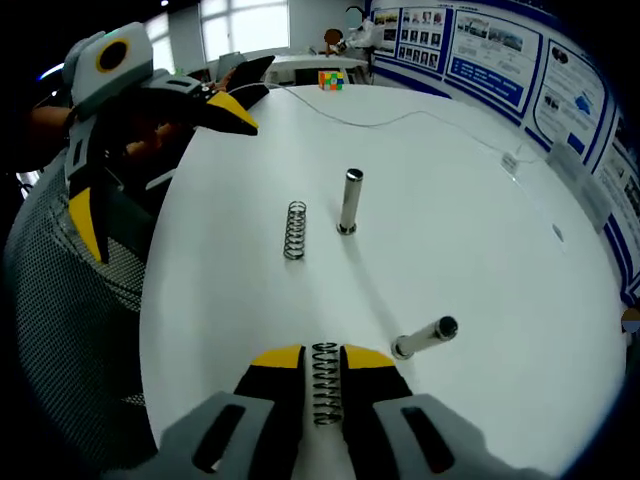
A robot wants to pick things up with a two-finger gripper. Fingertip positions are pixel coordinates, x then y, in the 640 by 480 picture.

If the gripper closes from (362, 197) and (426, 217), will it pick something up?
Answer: No

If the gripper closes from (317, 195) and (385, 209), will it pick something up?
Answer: Yes

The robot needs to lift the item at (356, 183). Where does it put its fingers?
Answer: [[328, 202], [372, 209]]

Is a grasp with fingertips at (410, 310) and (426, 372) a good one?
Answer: Yes

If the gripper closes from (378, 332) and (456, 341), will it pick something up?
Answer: Yes

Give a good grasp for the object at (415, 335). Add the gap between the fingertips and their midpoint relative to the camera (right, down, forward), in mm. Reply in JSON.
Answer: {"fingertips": [[399, 330], [440, 348]], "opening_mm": 28, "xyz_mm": [54, 52, 100]}

